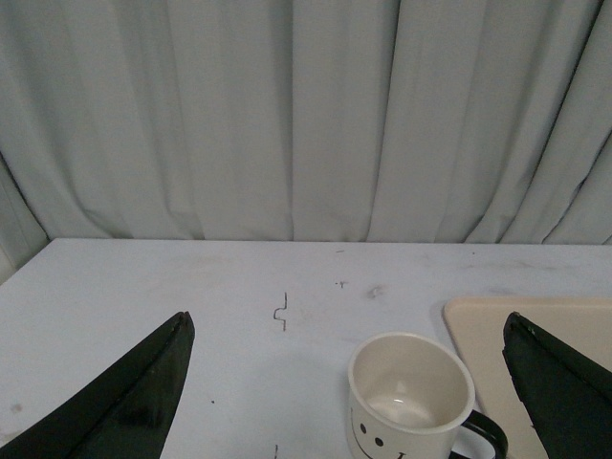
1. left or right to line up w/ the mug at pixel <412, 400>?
Right.
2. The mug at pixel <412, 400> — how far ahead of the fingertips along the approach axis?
Approximately 16.4 cm.
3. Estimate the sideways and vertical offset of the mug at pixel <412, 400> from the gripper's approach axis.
Right 9.6 cm and down 25.7 cm.
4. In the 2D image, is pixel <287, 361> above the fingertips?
No.
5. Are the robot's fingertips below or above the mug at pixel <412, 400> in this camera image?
Above.
